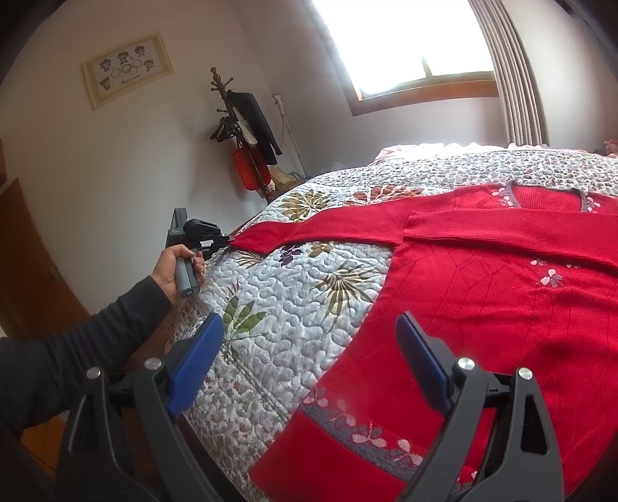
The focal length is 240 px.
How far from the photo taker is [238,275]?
489mm

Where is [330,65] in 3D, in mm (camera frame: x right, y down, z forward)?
(194, -1853, 1783)

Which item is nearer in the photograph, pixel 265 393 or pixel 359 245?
pixel 265 393

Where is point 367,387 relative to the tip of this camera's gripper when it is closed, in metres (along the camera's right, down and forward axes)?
(0.054, 0.095, 0.070)

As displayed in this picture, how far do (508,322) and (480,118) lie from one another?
1.94 m

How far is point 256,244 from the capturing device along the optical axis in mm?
532

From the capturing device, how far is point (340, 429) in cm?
17.5

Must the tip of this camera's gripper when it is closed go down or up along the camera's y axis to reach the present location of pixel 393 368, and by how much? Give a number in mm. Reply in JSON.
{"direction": "down", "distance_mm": 76}

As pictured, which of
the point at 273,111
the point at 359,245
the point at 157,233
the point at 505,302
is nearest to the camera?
the point at 505,302

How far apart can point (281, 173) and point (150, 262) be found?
5.454ft

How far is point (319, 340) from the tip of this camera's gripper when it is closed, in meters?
0.17

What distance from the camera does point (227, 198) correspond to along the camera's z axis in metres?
2.26

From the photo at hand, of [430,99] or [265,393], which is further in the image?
[430,99]

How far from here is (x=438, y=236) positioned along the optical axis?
0.31 metres

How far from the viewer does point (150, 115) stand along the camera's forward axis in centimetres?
154.6

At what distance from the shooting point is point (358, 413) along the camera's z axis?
182mm

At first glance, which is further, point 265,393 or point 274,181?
point 274,181

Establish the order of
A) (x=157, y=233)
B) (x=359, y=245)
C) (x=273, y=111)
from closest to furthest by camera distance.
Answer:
(x=359, y=245), (x=157, y=233), (x=273, y=111)

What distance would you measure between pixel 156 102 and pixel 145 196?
95.2cm

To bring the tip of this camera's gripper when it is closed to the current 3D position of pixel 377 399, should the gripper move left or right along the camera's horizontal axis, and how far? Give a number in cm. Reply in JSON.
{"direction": "right", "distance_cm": 6.1}

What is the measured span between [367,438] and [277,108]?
9.853 ft

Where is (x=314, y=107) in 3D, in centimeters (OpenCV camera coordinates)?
(3.4, -158.0, 223.1)

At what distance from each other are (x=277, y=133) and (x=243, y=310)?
263.6 cm

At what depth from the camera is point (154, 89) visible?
149.2 centimetres

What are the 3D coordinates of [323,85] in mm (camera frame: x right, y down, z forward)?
(127, -1725, 1984)

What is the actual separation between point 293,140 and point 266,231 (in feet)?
8.19

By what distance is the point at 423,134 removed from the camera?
171.4cm
